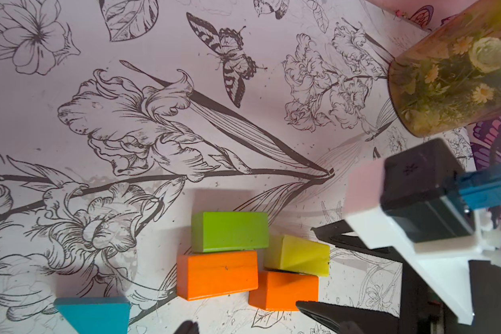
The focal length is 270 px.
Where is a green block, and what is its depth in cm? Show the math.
Position in the image: (234, 230)
Endpoints: (191, 232), (268, 232)
Apparent size = 268 - 191 = 77 px
True size ≈ 6.5 cm
Distance from the camera = focal length × true size / apparent size = 270 × 6.5 / 77 = 22.8 cm
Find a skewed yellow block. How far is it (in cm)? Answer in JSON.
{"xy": [296, 255], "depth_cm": 25.3}
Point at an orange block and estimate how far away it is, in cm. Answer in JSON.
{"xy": [213, 273], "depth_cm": 20.8}
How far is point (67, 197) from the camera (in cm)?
19.0
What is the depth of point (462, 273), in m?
0.15
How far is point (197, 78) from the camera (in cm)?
26.2
